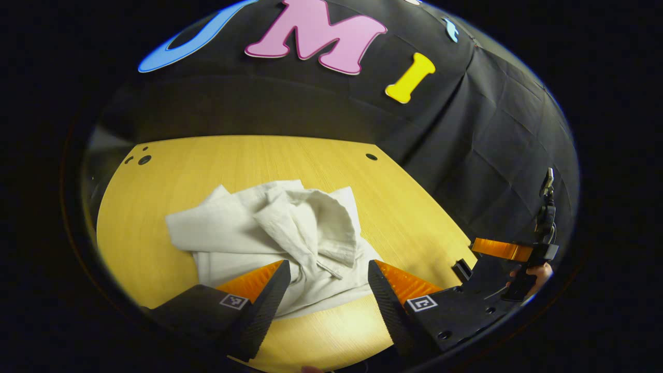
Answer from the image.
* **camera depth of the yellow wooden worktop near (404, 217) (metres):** 0.437
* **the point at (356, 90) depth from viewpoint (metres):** 0.438
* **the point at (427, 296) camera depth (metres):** 0.064
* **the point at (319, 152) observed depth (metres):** 0.552
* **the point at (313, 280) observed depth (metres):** 0.220
